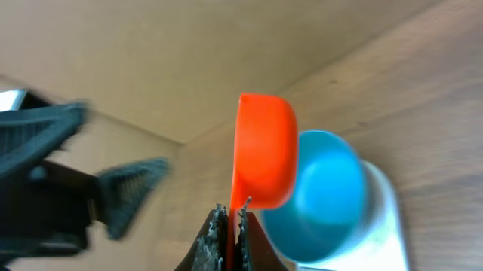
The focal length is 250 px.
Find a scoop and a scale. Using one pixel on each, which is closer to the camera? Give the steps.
Scoop: pixel (266, 131), depth ≈ 10.7 cm
Scale: pixel (376, 254), depth ≈ 29.0 cm
Compare the depths: 10.7 < 29.0
Closer: scoop
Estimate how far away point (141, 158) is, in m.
0.921
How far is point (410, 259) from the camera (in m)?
0.281
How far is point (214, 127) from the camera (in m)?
0.818
